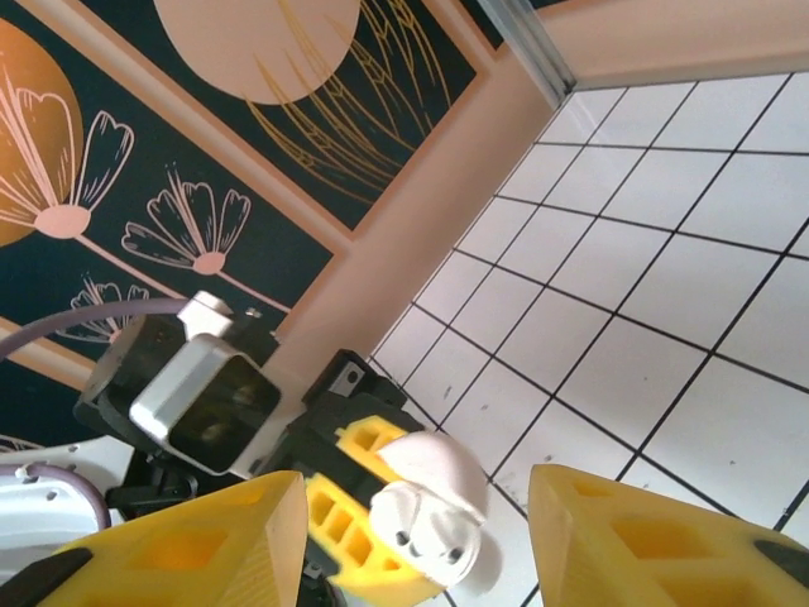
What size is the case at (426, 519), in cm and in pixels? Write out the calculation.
Actual size: about 4.2 cm
Endpoints: (418, 568), (441, 435)
Size in pixels = sqrt((441 - 418)^2 + (568 - 435)^2) = 135 px
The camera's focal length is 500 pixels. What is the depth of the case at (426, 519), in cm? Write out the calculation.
Depth = focal length * actual size / size in pixels = 500 * 4.2 / 135 = 15.6 cm
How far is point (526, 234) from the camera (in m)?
0.641
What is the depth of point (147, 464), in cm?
31.9
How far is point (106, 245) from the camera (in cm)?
61.6
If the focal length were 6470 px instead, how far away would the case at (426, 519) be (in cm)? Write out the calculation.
Depth = focal length * actual size / size in pixels = 6470 * 4.2 / 135 = 201.3 cm
